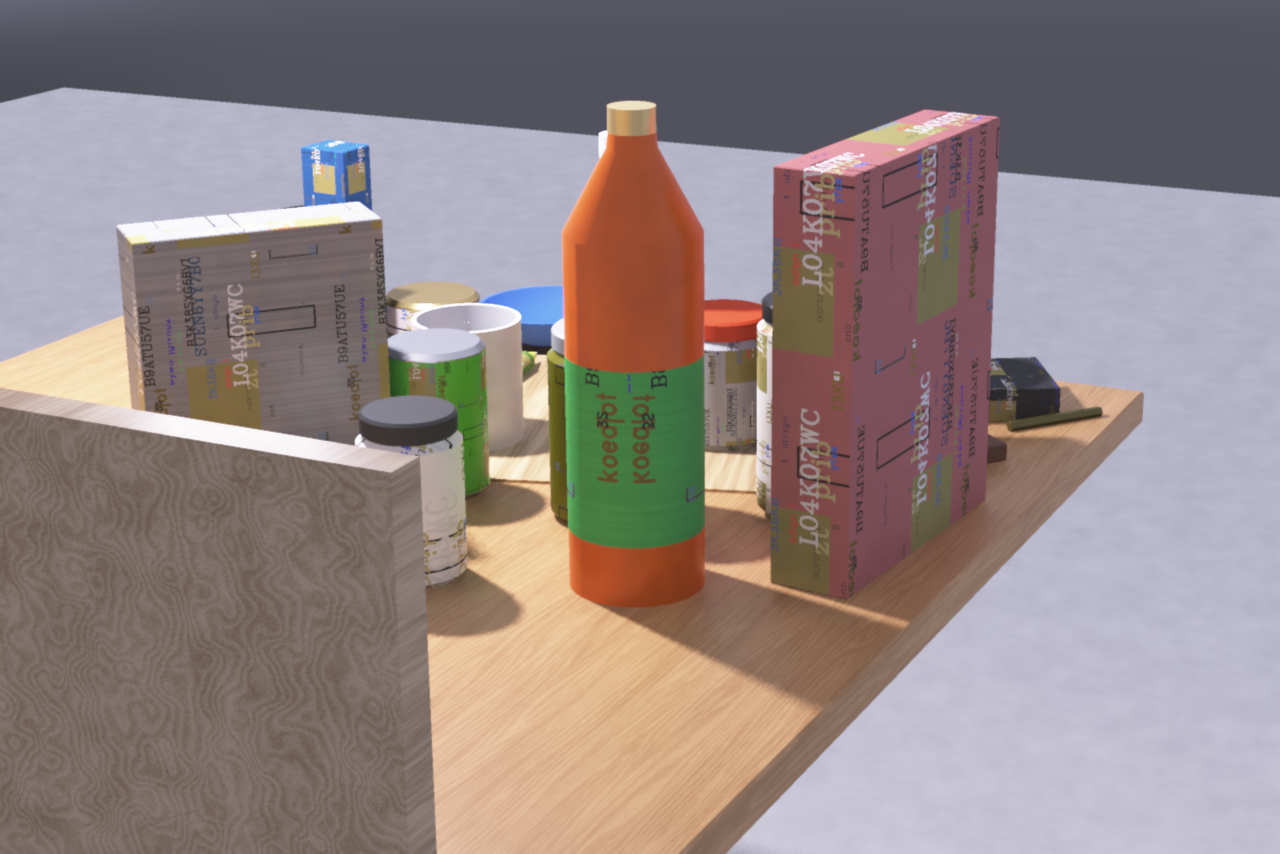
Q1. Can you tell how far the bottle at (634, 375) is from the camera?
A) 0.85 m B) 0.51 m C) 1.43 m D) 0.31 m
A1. C)

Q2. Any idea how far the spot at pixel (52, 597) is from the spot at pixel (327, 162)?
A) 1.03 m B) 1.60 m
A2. A)

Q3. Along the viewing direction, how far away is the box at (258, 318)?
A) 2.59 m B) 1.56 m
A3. B)

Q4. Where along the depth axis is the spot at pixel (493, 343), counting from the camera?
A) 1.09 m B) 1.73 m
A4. B)

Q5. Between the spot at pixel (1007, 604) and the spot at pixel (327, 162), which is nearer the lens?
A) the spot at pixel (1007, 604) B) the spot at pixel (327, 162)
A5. B)

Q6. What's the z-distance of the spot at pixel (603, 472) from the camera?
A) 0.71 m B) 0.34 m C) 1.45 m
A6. C)

